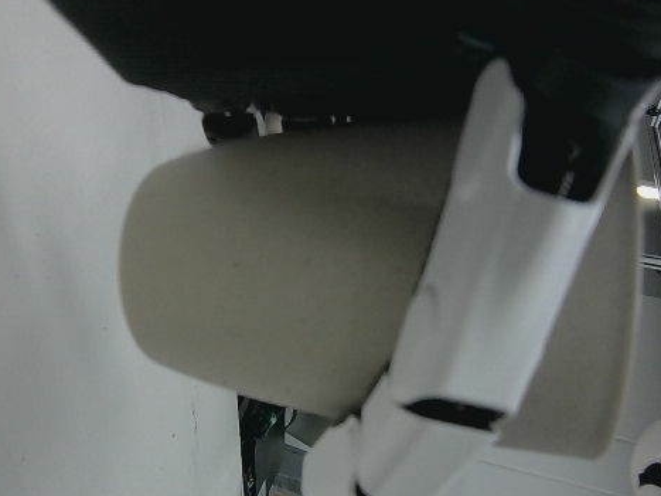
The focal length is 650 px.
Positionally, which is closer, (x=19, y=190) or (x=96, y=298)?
(x=19, y=190)

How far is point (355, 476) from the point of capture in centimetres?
11.0

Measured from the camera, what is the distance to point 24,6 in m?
0.37

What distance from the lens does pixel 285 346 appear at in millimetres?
117

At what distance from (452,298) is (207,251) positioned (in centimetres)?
5.4

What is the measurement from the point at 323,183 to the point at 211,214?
23 millimetres

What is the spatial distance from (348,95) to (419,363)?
40 mm

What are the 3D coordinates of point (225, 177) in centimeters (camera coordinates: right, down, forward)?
(-2.0, -1.4, 12.8)

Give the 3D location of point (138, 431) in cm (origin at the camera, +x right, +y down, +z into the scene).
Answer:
(-18.6, 17.7, 61.9)

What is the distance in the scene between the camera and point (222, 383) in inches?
5.32

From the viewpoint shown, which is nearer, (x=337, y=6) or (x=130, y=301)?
(x=337, y=6)

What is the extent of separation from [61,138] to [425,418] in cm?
39.2

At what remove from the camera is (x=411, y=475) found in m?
0.10

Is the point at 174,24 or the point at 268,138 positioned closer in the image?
the point at 174,24

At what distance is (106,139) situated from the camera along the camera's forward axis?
0.47 meters

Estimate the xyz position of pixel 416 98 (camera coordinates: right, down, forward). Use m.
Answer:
(0.013, -0.022, 0.097)

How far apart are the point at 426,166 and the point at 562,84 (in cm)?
4.1

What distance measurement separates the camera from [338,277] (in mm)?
114

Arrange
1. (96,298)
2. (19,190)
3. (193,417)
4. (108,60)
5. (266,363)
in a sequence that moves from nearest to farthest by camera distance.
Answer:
(108,60) → (266,363) → (19,190) → (96,298) → (193,417)

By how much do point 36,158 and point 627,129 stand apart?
392mm

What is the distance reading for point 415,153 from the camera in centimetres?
11.6

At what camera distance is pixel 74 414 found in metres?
0.50

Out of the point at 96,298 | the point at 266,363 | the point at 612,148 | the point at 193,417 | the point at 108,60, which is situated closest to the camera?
the point at 612,148
